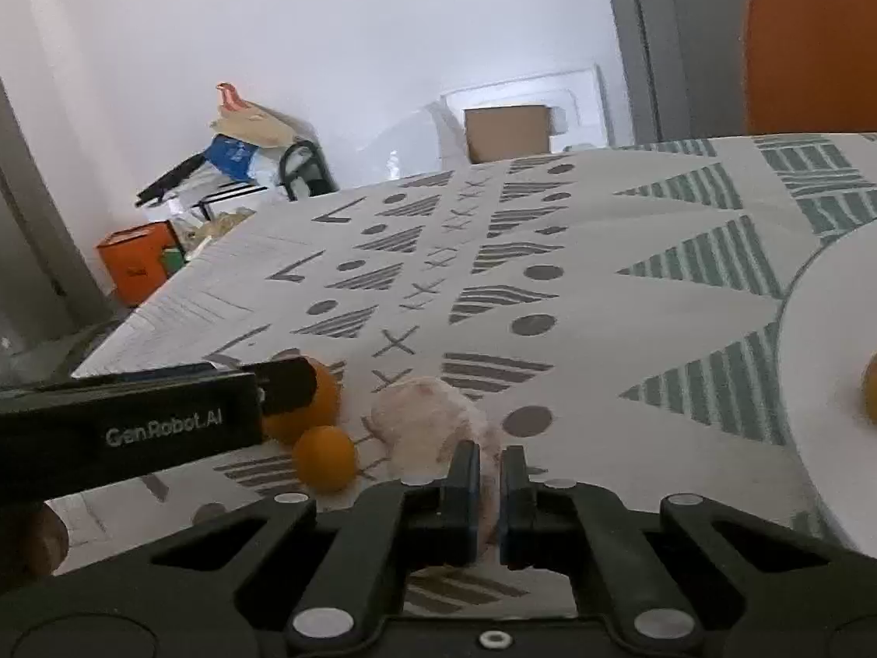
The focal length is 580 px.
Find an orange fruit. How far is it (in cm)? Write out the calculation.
Position in the image: (324, 454)
Opposite edges: (318, 427), (333, 492)
Span in pixels = sqrt((333 - 318)**2 + (492 - 427)**2) = 67 px
True span ~ 2.5 cm
Depth = focal length * true span / span in pixels = 580 * 2.5 / 67 = 21.6 cm
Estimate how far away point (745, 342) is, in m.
0.215
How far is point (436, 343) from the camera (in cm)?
25.8
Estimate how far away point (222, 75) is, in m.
1.743
